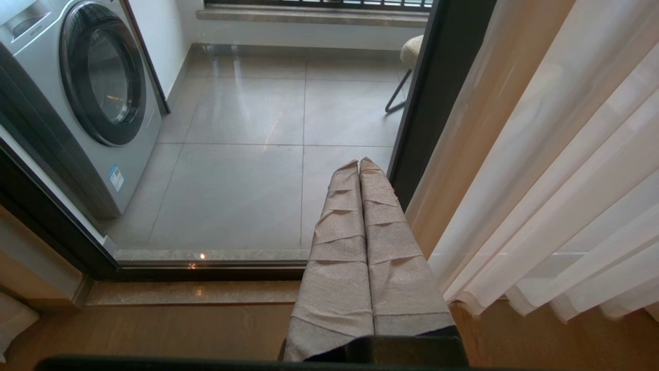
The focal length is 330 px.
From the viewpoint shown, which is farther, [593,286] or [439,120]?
[593,286]

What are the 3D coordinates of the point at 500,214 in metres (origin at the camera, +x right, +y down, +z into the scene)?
(0.340, 0.050, 0.684)

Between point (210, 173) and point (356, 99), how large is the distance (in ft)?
2.915

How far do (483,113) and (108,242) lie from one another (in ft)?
4.183

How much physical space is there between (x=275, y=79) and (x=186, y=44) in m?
0.533

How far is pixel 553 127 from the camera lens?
0.511m

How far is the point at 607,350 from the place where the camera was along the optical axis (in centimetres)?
115.4

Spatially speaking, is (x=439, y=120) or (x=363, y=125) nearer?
(x=439, y=120)

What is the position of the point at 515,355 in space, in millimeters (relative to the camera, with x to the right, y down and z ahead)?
(605, 555, 1114)

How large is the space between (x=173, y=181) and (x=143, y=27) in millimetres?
667

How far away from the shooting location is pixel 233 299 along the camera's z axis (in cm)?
115.4

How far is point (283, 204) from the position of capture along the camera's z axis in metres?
1.415

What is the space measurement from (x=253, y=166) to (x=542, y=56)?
1.281m

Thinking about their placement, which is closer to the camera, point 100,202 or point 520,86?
point 520,86

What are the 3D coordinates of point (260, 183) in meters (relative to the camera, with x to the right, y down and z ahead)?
(-0.324, -0.027, 1.476)

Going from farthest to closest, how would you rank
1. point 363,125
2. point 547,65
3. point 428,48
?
point 363,125 > point 428,48 > point 547,65

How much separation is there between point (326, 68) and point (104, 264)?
1.527 metres

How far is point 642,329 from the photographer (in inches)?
47.84

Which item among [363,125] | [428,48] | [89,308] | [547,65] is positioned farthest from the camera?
[363,125]

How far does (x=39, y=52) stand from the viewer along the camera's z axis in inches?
34.16

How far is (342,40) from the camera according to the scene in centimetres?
197.3

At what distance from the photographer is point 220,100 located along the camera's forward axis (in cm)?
178.6

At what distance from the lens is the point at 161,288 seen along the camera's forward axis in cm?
115.3
